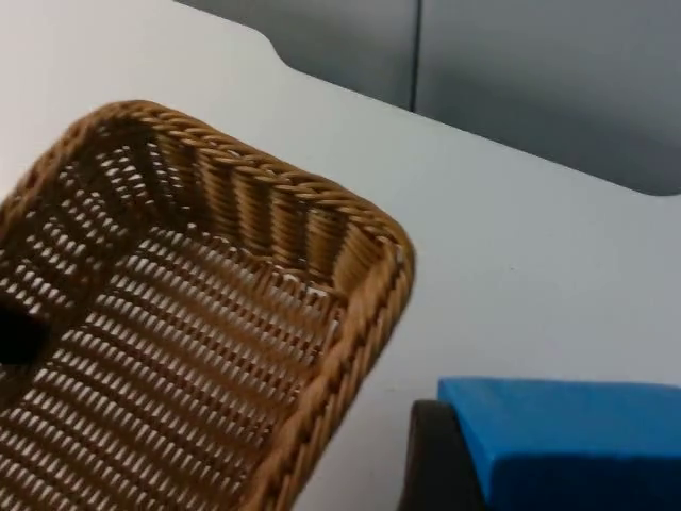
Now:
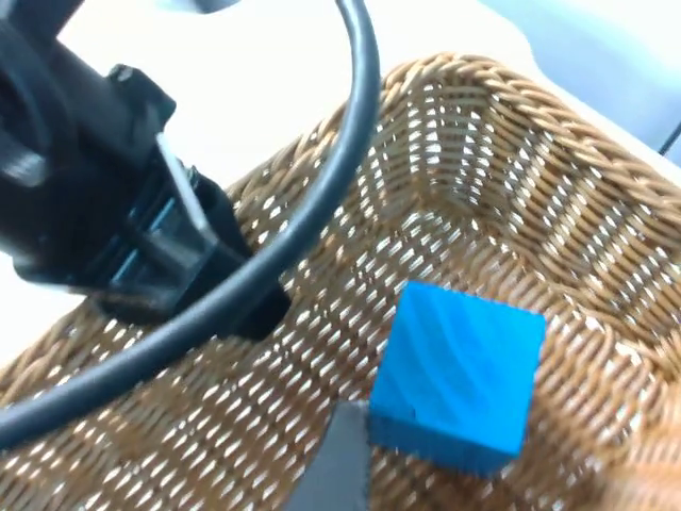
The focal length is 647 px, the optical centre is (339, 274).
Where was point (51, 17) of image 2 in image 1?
out of view
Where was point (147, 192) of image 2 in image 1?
out of view
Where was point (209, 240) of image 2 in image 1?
out of view
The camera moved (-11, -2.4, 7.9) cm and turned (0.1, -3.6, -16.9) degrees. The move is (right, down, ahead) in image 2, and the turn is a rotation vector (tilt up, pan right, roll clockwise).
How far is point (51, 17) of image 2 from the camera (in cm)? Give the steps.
Same point in image 1: out of view, so can't triangulate
Depth ≈ 15.5 cm
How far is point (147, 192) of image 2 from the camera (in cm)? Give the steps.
Same point in image 1: out of view, so can't triangulate
Depth ≈ 18.0 cm
